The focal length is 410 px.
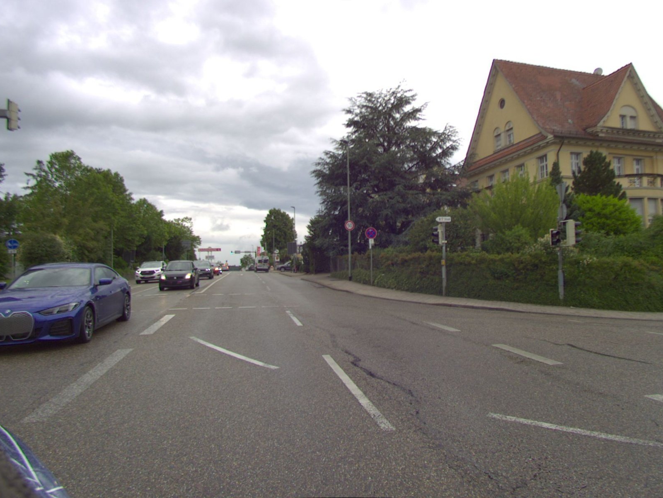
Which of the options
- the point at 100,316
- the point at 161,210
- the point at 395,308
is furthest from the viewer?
the point at 161,210

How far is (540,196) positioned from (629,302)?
19.9ft

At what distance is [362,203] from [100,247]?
22348 mm

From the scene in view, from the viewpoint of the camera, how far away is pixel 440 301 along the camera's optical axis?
48.6 feet

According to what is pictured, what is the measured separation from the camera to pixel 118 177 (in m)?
48.5

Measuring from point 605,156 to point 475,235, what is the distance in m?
11.7

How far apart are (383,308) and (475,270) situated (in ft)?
19.2

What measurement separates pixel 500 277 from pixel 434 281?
111 inches

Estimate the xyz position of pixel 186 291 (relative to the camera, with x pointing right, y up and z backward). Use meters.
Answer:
(-6.98, -1.98, -20.36)

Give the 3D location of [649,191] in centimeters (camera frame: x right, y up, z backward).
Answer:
(2172, 377, -2733)

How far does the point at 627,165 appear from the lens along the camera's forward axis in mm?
29036

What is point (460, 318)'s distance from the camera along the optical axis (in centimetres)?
1028

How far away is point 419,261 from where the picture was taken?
1987cm

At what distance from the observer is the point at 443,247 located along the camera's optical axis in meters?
16.9

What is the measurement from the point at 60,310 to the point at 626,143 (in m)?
34.2

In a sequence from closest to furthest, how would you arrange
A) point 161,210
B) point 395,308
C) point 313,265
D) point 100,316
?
1. point 100,316
2. point 395,308
3. point 313,265
4. point 161,210

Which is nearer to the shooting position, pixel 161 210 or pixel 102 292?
pixel 102 292

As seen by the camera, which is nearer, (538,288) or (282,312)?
(282,312)

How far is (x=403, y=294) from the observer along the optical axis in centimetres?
1772

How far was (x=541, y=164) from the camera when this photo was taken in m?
28.7

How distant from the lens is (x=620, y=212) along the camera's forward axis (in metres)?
20.9

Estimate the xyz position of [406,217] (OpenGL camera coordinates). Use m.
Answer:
(5.75, 2.31, -31.09)

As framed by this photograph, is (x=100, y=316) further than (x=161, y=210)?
No
